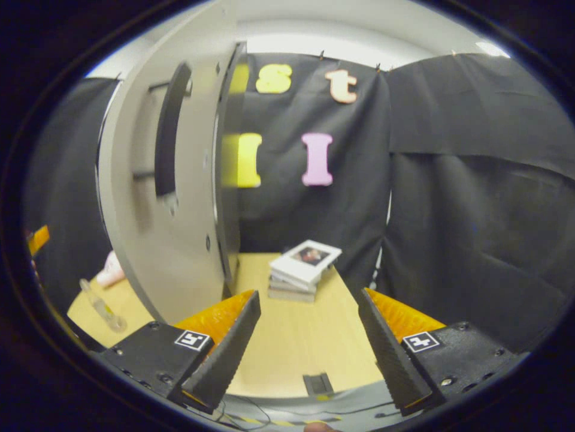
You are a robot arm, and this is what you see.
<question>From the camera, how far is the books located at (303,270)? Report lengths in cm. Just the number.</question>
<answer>54.5</answer>
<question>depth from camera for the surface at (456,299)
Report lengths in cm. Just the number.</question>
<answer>48.0</answer>
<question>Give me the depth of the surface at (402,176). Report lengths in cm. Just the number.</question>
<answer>74.5</answer>
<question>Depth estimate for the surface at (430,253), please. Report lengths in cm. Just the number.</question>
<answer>63.5</answer>
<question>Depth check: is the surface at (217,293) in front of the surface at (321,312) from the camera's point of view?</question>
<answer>Yes.</answer>
